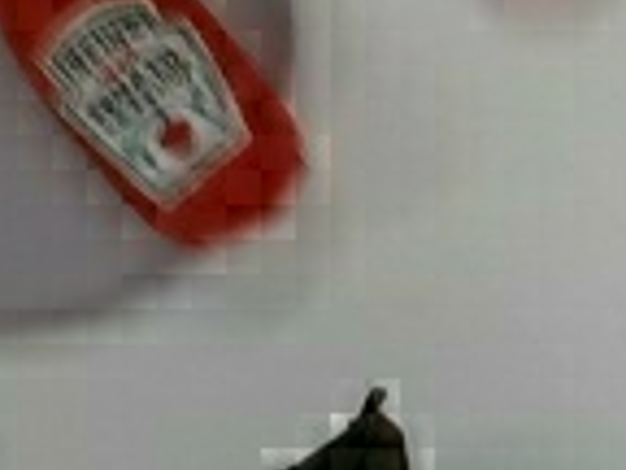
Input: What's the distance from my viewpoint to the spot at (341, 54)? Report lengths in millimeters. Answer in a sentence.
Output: It's roughly 545 mm from the lens.
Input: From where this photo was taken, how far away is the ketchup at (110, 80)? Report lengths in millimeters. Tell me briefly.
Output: Approximately 482 mm.
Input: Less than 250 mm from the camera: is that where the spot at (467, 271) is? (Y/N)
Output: N
